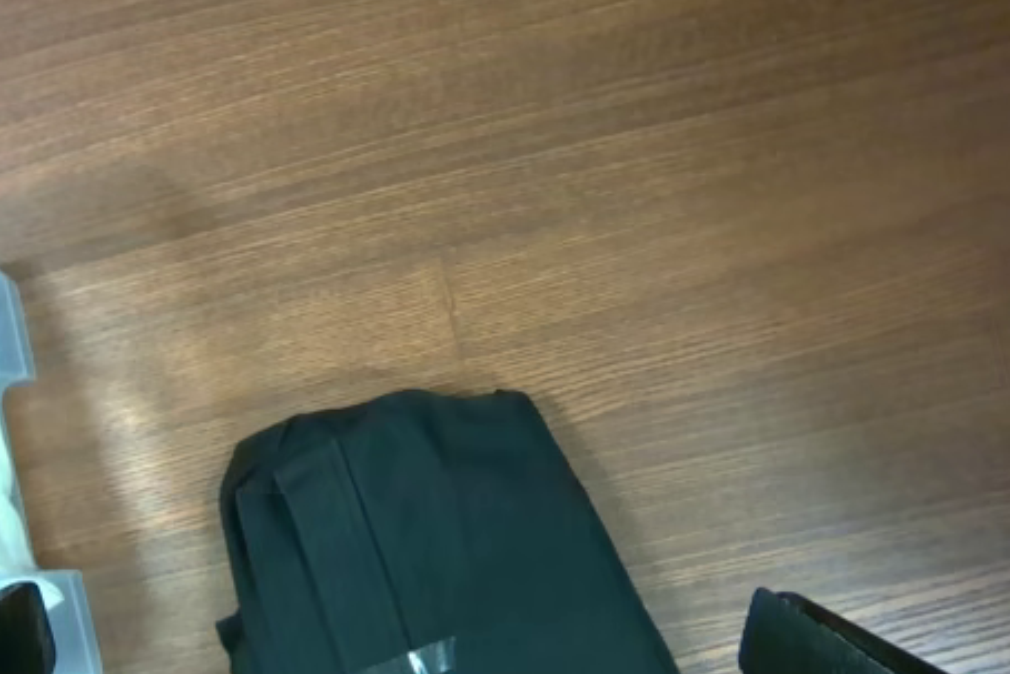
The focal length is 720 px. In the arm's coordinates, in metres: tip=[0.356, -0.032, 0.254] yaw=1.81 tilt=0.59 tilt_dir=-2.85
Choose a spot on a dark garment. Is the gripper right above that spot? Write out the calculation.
Dark garment: at (412, 528)
Going straight down, the gripper lands at: (434, 519)
Gap right in the image ≈ -0.010 m
Gap up in the image ≈ -0.004 m
Image right, in the arm's axes = (cos(yaw), sin(yaw)) = (cos(1.81), sin(1.81)) = (-0.237, 0.972)
Image up, in the arm's axes = (-sin(yaw), cos(yaw)) = (-0.972, -0.237)
Move = gap right × image right + gap up × image up = -0.010 × (-0.237, 0.972) + (-0.004) × (-0.972, -0.237) = (0.006, -0.009) m
Goal = tip + move = (0.356, -0.032) + (0.006, -0.009) = (0.362, -0.041) m
Distance to move = √(0.006² + (-0.009)²) = 0.011 m
Lined up (within 0.02 m)? 0.011 < 0.02, so yes
